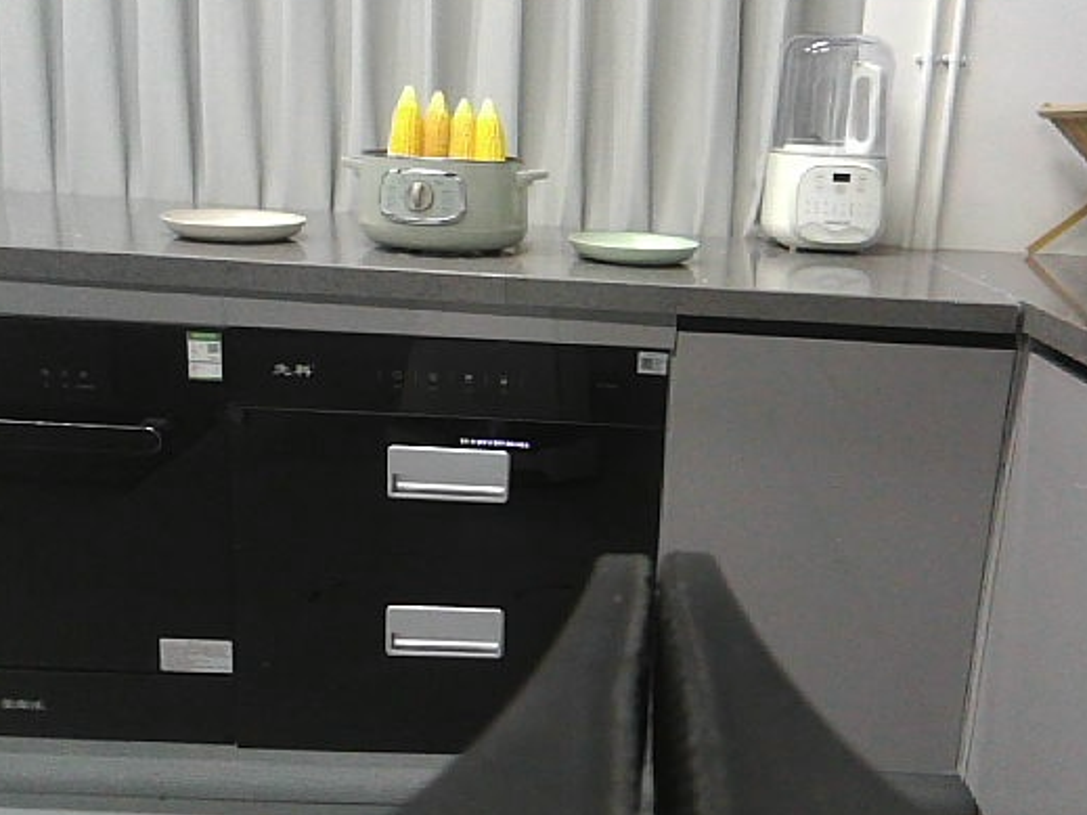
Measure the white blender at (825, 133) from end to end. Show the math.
Physical size ≈ 35.4 cm
Edge pixels: (820, 248), (831, 37)
Apparent size = √((831 − 820)² + (248 − 37)²) = 211 px
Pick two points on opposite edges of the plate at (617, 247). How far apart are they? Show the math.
Physical size ≈ 17.6 cm
Edge pixels: (572, 244), (693, 252)
Apparent size = √((693 − 572)² + (252 − 244)²) = 121 px
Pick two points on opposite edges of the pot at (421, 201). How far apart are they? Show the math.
Physical size ≈ 22.9 cm
Edge pixels: (358, 198), (523, 208)
Apparent size = √((523 − 358)² + (208 − 198)²) = 165 px
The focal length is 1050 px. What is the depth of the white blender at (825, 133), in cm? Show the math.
Depth = focal length × physical size ÷ apparent size = 1050 × 35.4 ÷ 211 = 176.2 cm
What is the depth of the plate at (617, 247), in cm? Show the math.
Depth = focal length × physical size ÷ apparent size = 1050 × 17.6 ÷ 121 = 152.7 cm
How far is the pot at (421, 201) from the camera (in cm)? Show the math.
Depth = focal length × physical size ÷ apparent size = 1050 × 22.9 ÷ 165 = 145.7 cm
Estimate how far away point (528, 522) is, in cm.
146.1
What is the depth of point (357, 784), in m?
1.57
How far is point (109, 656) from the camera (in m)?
1.49
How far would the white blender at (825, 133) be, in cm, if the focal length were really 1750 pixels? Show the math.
Depth = focal length × physical size ÷ apparent size = 1750 × 35.4 ÷ 211 = 293.6 cm
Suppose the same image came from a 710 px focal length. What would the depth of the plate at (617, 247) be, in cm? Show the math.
Depth = focal length × physical size ÷ apparent size = 710 × 17.6 ÷ 121 = 103.3 cm
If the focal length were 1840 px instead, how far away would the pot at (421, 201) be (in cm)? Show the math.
Depth = focal length × physical size ÷ apparent size = 1840 × 22.9 ÷ 165 = 255.4 cm
